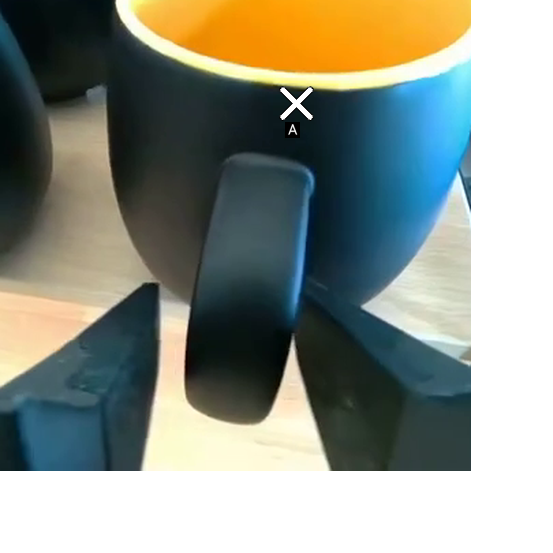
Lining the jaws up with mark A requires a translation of 1 centimeter right and 5 centimeters up.
